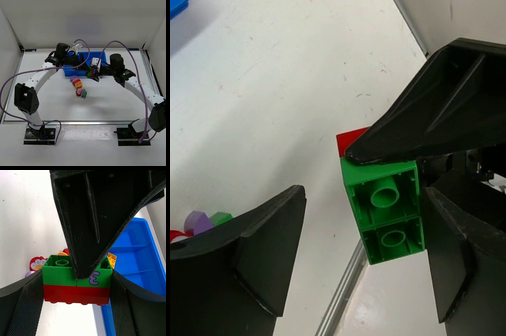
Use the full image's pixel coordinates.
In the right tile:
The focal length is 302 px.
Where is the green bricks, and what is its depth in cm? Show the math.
Pixel: (386, 211)
Edge pixels: (352, 211), (420, 203)
Span in pixels = sqrt((420 - 352)^2 + (211 - 203)^2) = 68 px
Actual span: about 3.2 cm
Depth = focal length * actual span / span in pixels = 302 * 3.2 / 68 = 14.2 cm
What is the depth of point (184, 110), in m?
0.31
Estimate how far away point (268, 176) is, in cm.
37.7
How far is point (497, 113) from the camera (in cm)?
12.8
